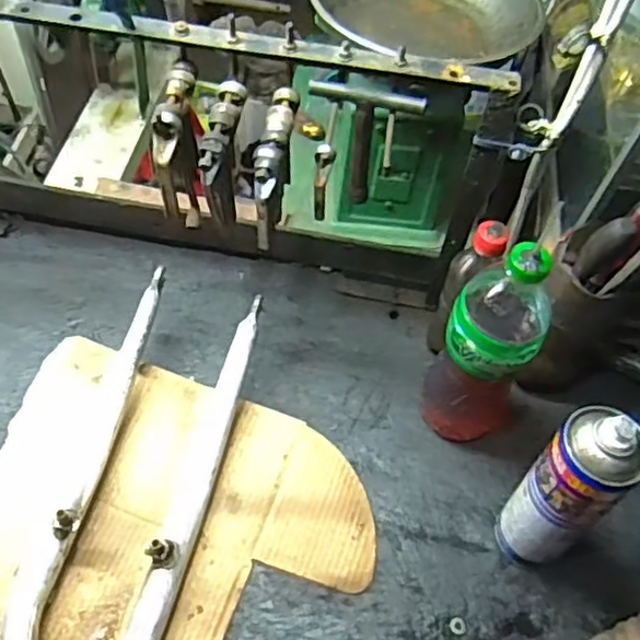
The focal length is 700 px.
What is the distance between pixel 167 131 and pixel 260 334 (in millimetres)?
285

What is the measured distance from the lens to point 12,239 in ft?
2.777

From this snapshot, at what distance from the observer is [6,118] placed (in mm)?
1280

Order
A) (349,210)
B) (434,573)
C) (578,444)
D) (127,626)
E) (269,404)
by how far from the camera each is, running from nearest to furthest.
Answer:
(578,444)
(127,626)
(434,573)
(269,404)
(349,210)

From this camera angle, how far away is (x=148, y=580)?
61.7cm

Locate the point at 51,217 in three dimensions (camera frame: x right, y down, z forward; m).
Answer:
(-0.328, -0.127, 0.849)

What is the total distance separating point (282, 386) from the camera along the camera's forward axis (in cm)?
75.6

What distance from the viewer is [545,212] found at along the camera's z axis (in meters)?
0.937

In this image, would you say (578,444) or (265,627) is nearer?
(578,444)

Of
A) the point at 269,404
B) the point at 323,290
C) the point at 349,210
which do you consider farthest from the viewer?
the point at 349,210

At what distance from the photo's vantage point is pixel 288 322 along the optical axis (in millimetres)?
800

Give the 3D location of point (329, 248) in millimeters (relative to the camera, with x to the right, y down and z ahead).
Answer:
(11, -86, 833)

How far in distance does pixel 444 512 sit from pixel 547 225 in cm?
43.3

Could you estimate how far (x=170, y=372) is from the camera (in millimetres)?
745

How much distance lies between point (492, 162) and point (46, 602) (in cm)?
55.0

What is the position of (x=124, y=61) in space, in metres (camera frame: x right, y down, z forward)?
(-0.308, -0.406, 1.084)

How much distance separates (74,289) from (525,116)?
52.8cm

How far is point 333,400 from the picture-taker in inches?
29.54

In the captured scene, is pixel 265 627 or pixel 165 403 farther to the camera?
pixel 165 403

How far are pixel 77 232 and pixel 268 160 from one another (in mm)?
401

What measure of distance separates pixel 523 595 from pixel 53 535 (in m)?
0.428

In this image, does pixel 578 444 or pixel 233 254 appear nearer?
pixel 578 444

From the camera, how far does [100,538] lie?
0.657 metres
